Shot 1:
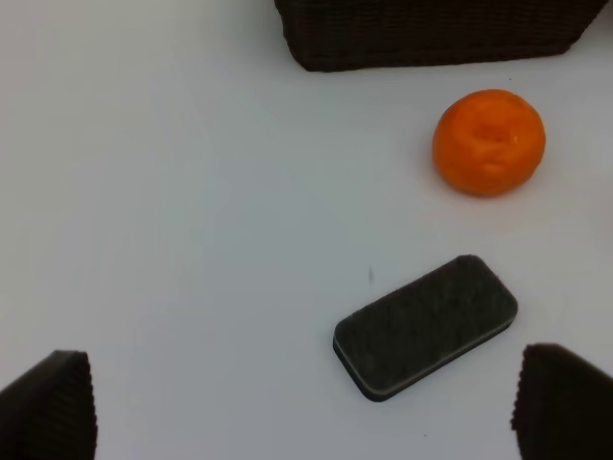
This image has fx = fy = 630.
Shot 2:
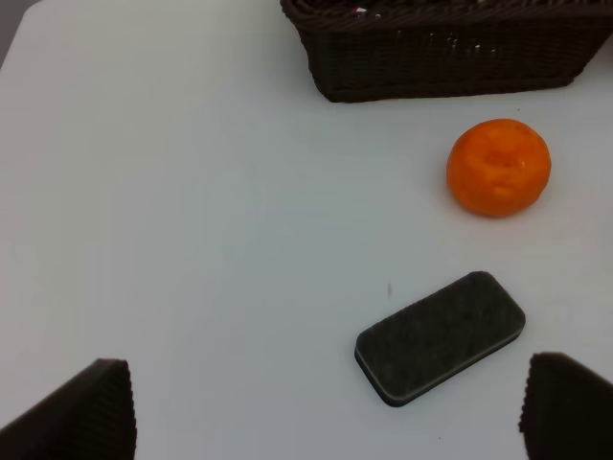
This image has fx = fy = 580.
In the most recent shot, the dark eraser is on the right.
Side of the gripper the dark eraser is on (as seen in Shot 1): right
